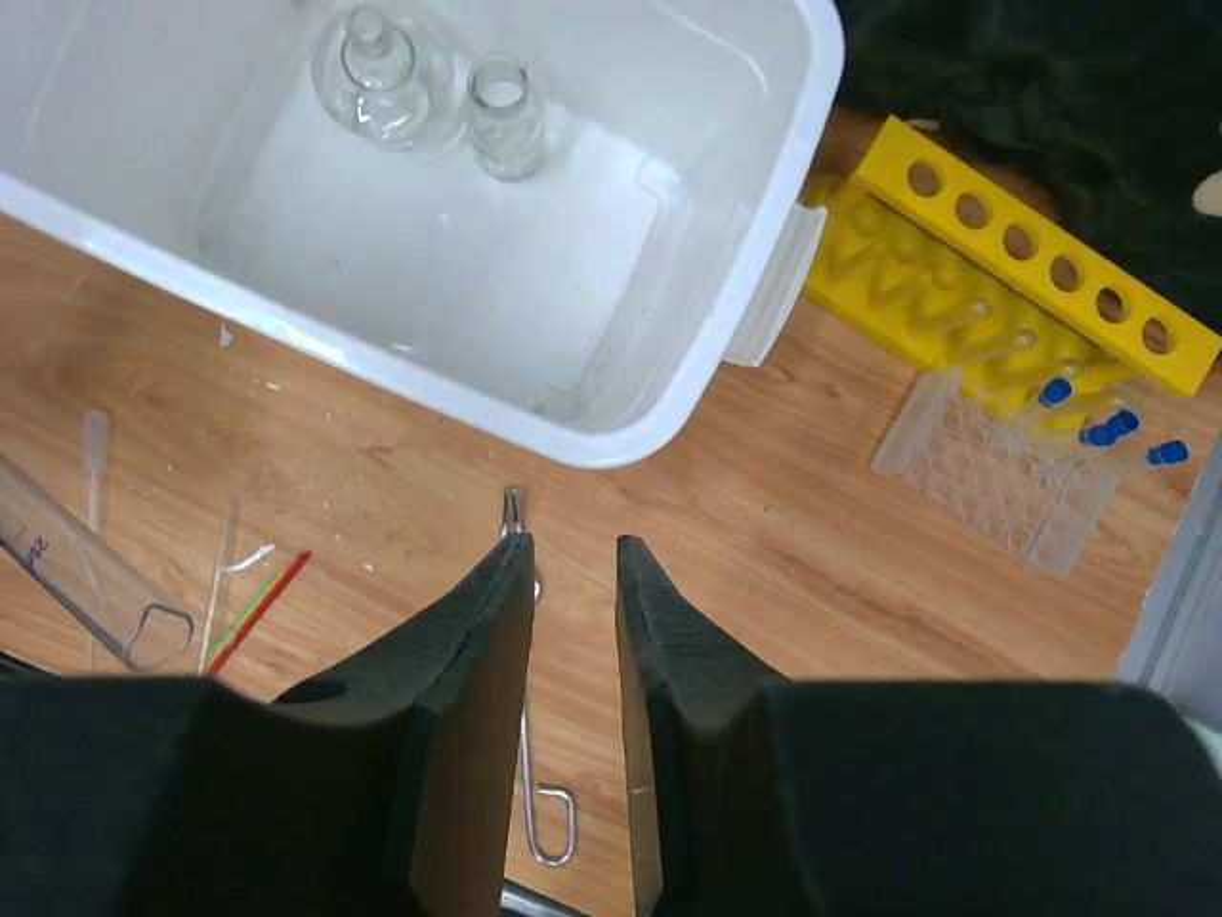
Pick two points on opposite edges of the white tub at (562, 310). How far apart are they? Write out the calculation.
True size ≈ 30.9 cm
Opposite edges: (50, 234), (816, 234)
Size in pixels = 816 − 50 = 766 px
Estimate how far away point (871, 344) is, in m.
0.491
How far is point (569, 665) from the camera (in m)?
0.467
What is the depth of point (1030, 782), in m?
0.031
